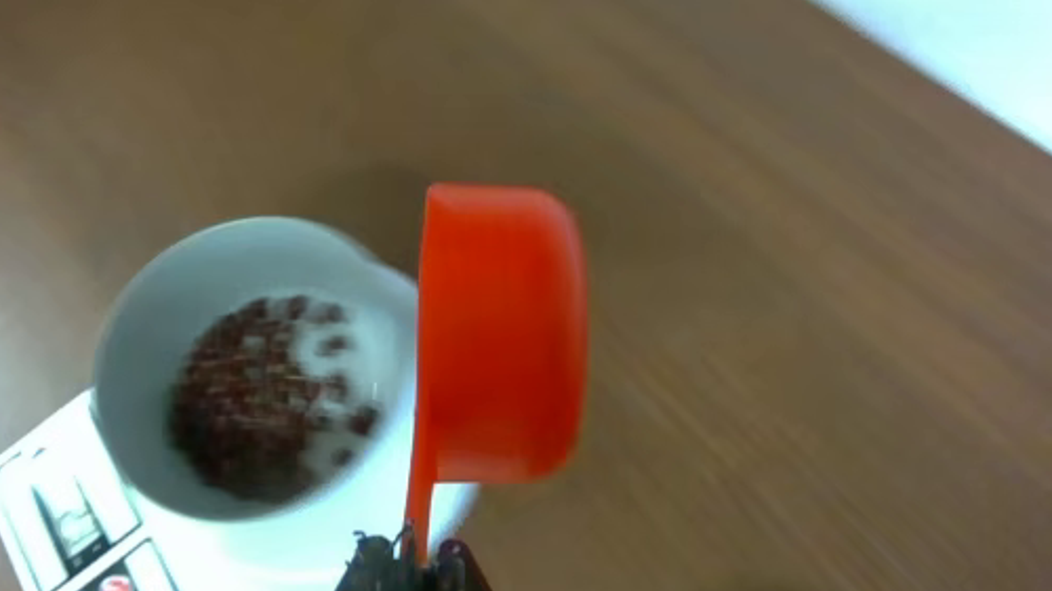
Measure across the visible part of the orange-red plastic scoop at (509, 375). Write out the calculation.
Physical size ≈ 2.5 cm
Edges: (418, 371), (584, 380)
Apparent size = √((584 − 418)² + (380 − 371)²) = 166 px
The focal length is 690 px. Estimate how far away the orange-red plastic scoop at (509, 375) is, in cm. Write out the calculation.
Depth = focal length × physical size / apparent size = 690 × 2.5 / 166 = 10.4 cm
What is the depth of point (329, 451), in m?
0.279
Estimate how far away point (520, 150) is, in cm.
37.9
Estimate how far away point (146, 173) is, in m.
0.399
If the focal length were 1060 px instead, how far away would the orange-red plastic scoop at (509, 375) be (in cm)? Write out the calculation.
Depth = focal length × physical size / apparent size = 1060 × 2.5 / 166 = 16.0 cm
